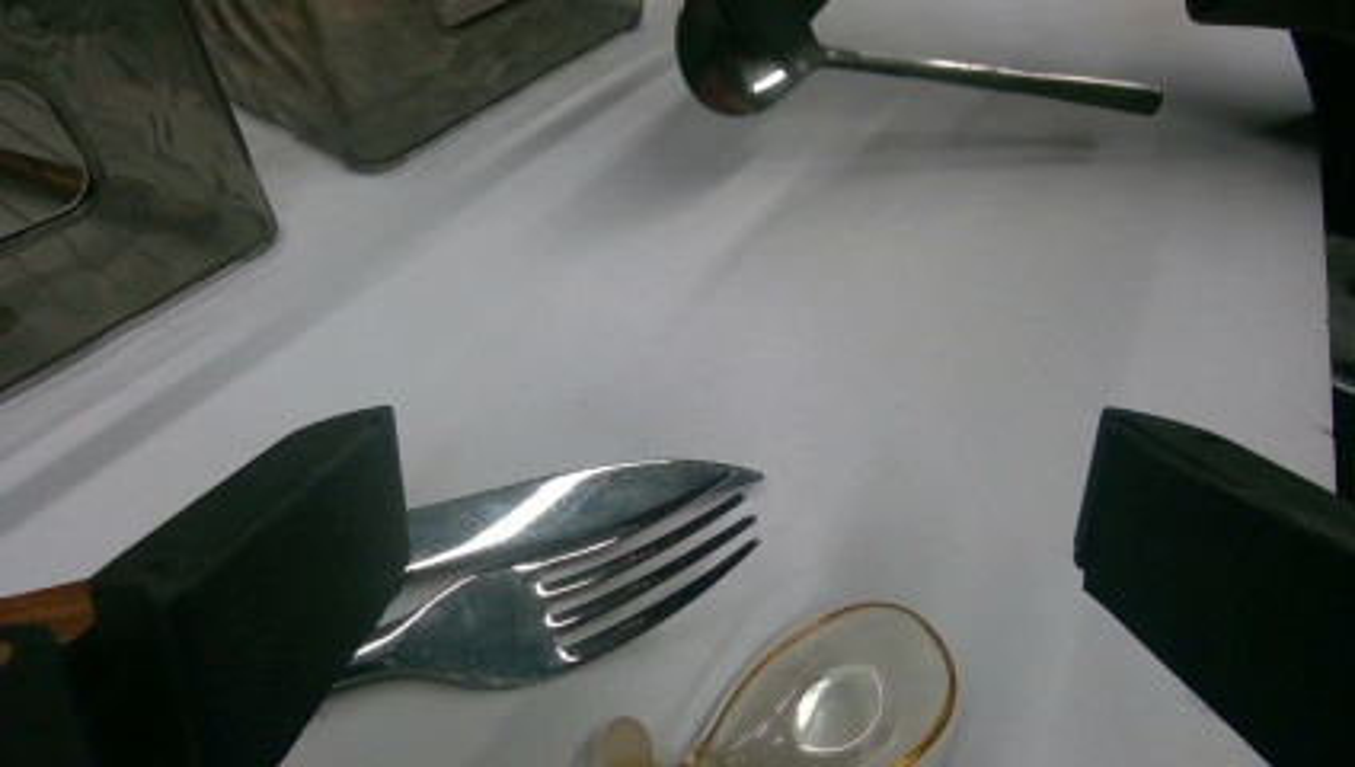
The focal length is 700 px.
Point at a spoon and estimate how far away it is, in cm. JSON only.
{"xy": [749, 49], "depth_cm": 17.9}
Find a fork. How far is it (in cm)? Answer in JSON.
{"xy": [519, 621], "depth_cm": 12.8}
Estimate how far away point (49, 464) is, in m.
0.142
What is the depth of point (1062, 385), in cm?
18.4
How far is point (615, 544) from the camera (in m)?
0.140
